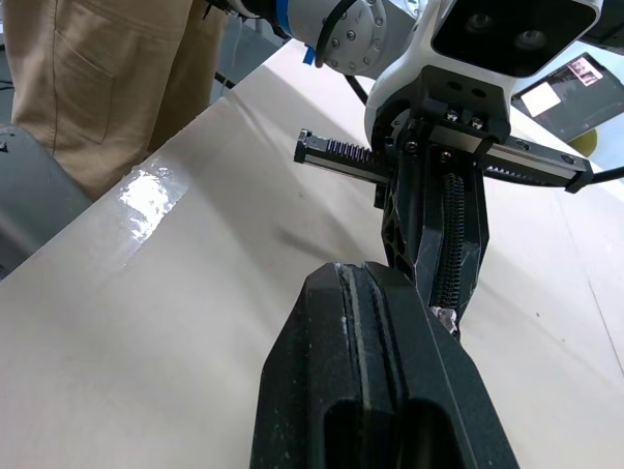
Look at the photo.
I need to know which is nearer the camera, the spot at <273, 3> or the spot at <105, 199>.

spot at <105, 199>

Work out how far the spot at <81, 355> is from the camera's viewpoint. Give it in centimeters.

14.7

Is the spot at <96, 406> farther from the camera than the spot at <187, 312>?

No

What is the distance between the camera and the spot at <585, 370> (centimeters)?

28.5

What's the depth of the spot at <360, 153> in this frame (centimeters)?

17.7

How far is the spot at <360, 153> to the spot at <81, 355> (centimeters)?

13.6

